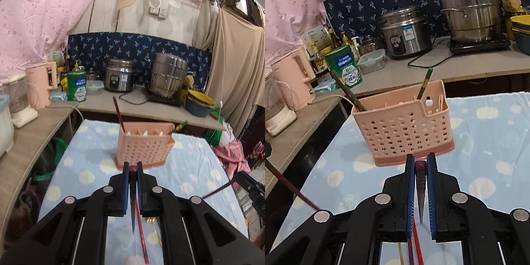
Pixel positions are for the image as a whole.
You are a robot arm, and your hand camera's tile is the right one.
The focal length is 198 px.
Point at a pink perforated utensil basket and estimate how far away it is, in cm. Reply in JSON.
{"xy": [404, 127], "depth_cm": 38.5}
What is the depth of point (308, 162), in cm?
68.2
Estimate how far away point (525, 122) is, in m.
0.441
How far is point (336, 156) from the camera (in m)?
0.487
